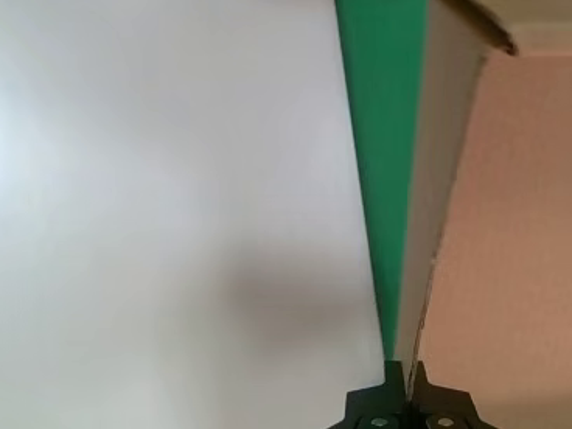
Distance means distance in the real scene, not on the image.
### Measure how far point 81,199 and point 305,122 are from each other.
Roughly 153 mm

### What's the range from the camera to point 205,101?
Roughly 383 mm

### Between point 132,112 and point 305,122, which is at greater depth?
Point 305,122

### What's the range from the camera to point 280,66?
Roughly 411 mm

